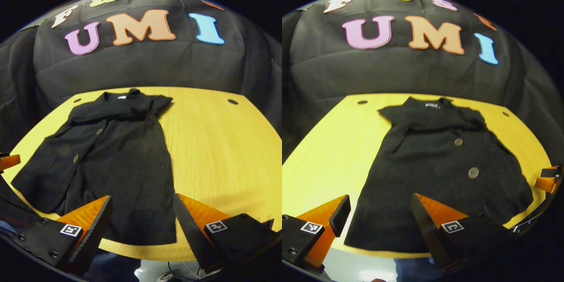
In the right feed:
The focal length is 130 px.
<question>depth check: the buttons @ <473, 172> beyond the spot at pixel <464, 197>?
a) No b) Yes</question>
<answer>b) Yes</answer>
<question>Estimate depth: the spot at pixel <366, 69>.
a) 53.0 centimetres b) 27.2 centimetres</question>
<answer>a) 53.0 centimetres</answer>
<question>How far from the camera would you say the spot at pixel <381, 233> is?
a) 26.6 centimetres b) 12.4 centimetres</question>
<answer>b) 12.4 centimetres</answer>
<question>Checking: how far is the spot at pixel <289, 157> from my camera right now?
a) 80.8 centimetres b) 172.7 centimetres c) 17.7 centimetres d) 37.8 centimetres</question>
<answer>c) 17.7 centimetres</answer>
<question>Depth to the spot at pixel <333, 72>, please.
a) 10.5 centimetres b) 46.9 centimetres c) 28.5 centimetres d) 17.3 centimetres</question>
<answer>b) 46.9 centimetres</answer>
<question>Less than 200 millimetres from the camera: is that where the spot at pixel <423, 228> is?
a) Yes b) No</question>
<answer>a) Yes</answer>
